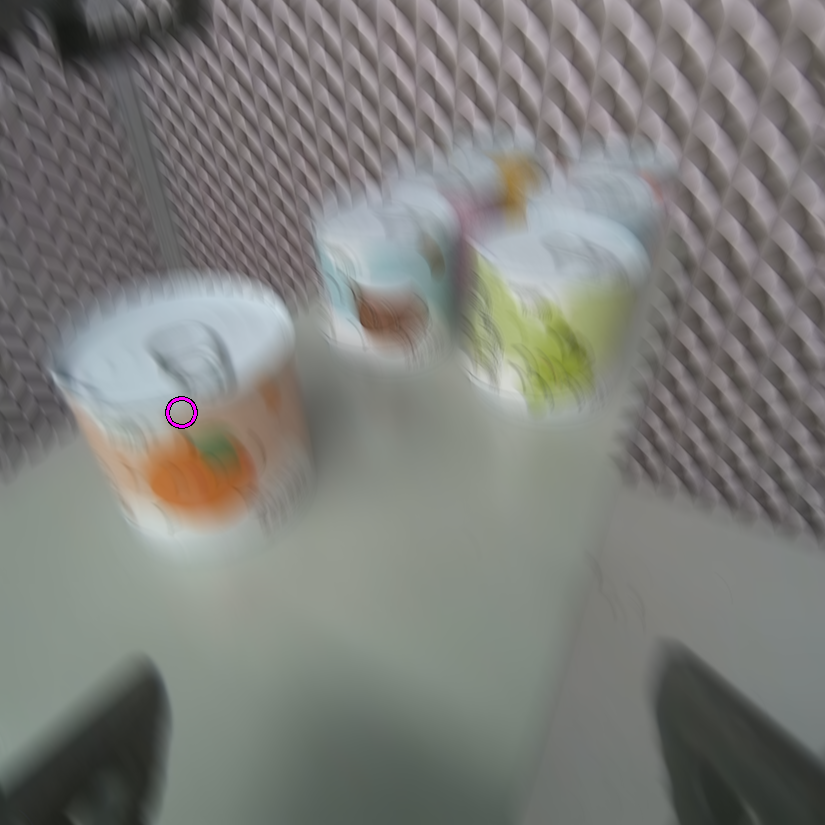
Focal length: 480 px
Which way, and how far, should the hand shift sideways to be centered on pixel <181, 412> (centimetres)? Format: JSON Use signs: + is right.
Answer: {"right_cm": -5.4}
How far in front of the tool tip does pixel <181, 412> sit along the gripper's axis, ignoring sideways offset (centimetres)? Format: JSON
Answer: {"result_cm": 6.1}
